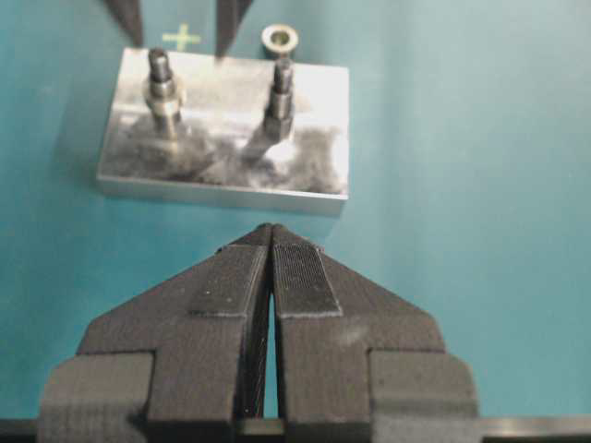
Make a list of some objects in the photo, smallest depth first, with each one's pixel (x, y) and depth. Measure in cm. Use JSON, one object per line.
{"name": "threaded metal bolt", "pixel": [161, 72], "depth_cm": 32.7}
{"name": "threaded metal bolt", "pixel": [283, 82], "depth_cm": 32.8}
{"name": "metal nut", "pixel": [171, 105], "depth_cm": 35.1}
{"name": "silver metal block", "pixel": [220, 151], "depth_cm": 36.1}
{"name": "metal nut", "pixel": [279, 40], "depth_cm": 42.9}

